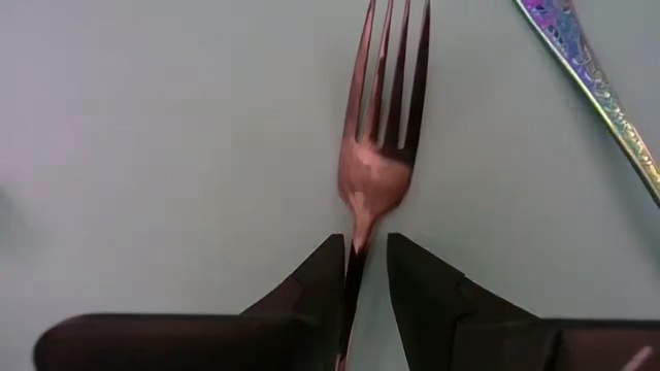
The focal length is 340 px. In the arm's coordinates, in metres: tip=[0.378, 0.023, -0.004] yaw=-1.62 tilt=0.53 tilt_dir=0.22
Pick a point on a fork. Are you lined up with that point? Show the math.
Fork: pixel (376, 165)
Spot straight below the gripper: (363, 246)
Error right in the picture: about 0.005 m
Error up in the picture: about 0.025 m
Picture right, in the arm's axes = (cos(yaw), sin(yaw)) = (cos(-1.62), sin(-1.62)) = (-0.049, -0.999)
Picture up, in the arm's axes = (-sin(yaw), cos(yaw)) = (0.999, -0.049)
Move = error right * picture right + error up * picture up = 0.005 * (-0.049, -0.999) + 0.025 * (0.999, -0.049) = (0.025, -0.006) m
Target = tip + move = (0.378, 0.023) + (0.025, -0.006) = (0.403, 0.017) m
Length of the move = sqrt(0.025^2 + (-0.006)^2) = 0.026 m
Lined up (within 0.02 m)? 0.026 >= 0.02, so no
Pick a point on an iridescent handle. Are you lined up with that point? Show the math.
Iridescent handle: pixel (551, 14)
Spot straight below the gripper: (363, 246)
Error right in the picture: about 0.063 m
Error up in the picture: about 0.074 m
Picture right, in the arm's axes = (cos(yaw), sin(yaw)) = (cos(-1.62), sin(-1.62)) = (-0.049, -0.999)
Picture up, in the arm's axes = (-sin(yaw), cos(yaw)) = (0.999, -0.049)
Move = error right * picture right + error up * picture up = 0.063 * (-0.049, -0.999) + 0.074 * (0.999, -0.049) = (0.071, -0.067) m
Target = tip + move = (0.378, 0.023) + (0.071, -0.067) = (0.449, -0.044) m
Length of the move = sqrt(0.071^2 + (-0.067)^2) = 0.098 m
Lined up (within 0.02 m)? 0.098 >= 0.02, so no
